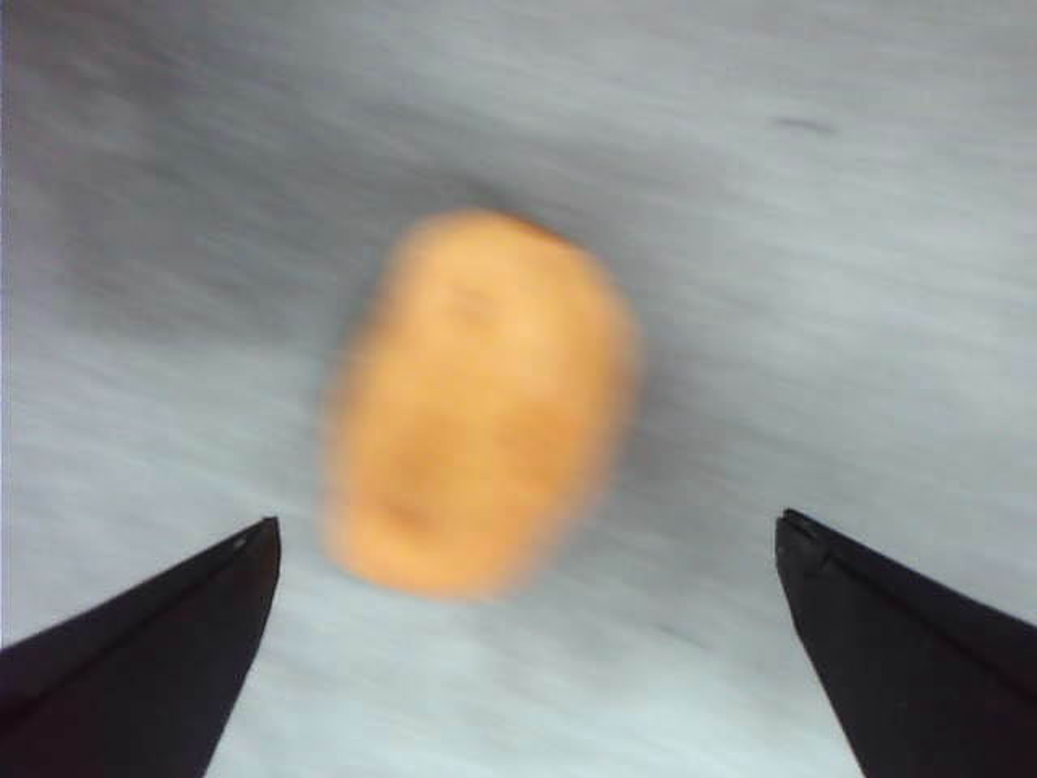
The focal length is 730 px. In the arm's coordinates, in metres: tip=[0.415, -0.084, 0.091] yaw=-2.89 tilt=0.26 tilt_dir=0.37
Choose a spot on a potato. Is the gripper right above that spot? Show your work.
Potato: at (480, 397)
Going straight down, the gripper lands at: (572, 447)
Error right in the image ≈ -0.020 m
Error up in the image ≈ 0.012 m
Image right, in the arm's axes = (cos(yaw), sin(yaw)) = (cos(-2.89), sin(-2.89)) = (-0.969, -0.249)
Image up, in the arm's axes = (-sin(yaw), cos(yaw)) = (0.249, -0.969)
Move = error right · image right + error up · image up = -0.020 · (-0.969, -0.249) + 0.012 · (0.249, -0.969) = (0.022, -0.007) m
Target = tip + move = (0.415, -0.084) + (0.022, -0.007) = (0.437, -0.091) m
Length of the move = √(0.022² + (-0.007)²) = 0.023 m
Lined up (within 0.02 m)? 0.023 ≥ 0.02, so no
